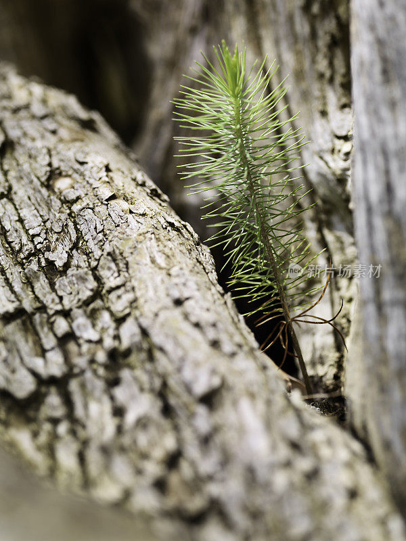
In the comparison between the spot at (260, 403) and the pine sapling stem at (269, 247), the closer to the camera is the spot at (260, 403).
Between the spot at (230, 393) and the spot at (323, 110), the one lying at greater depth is the spot at (323, 110).
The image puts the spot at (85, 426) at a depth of 18 cm.
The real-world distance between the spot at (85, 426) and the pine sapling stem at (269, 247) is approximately 9 cm.
